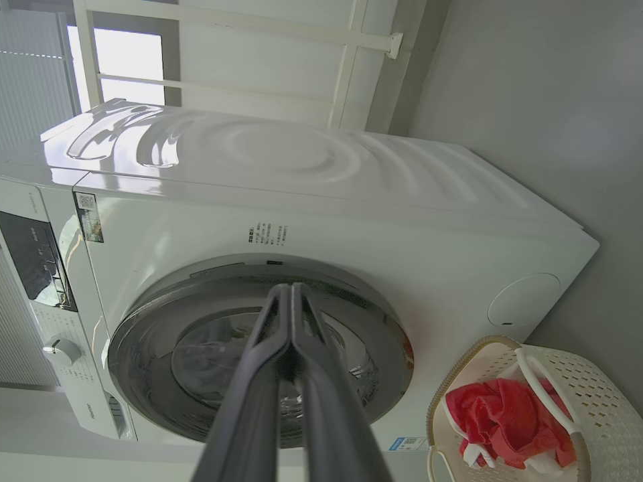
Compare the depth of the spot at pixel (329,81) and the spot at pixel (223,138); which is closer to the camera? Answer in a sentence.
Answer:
It looks like the spot at pixel (223,138) is nearer.
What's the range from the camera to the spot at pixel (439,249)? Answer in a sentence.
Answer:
I'd say 43.1 centimeters.
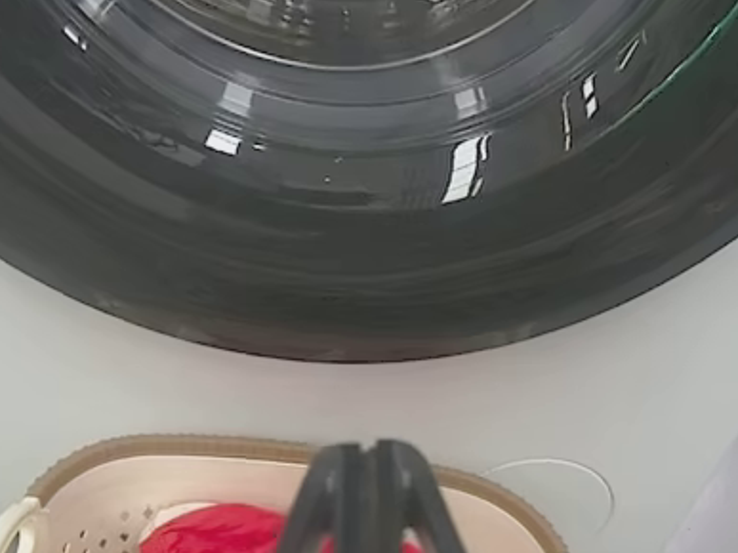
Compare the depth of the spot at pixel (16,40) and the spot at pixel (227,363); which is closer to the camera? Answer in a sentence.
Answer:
It looks like the spot at pixel (16,40) is nearer.
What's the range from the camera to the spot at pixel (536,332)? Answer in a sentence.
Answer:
I'd say 44.5 centimeters.
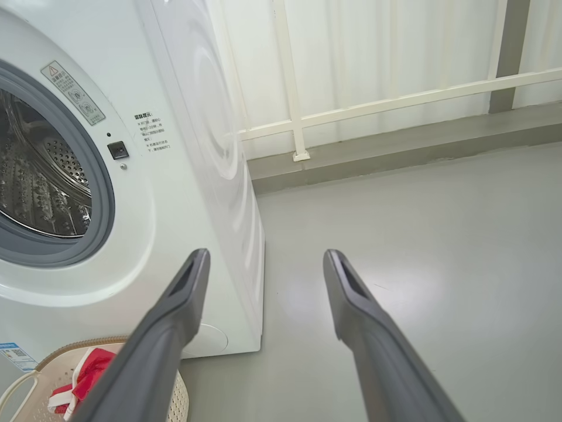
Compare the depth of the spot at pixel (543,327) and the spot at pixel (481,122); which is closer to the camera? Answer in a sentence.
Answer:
It looks like the spot at pixel (543,327) is nearer.
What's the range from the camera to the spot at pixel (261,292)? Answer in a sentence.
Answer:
I'd say 67.0 centimeters.
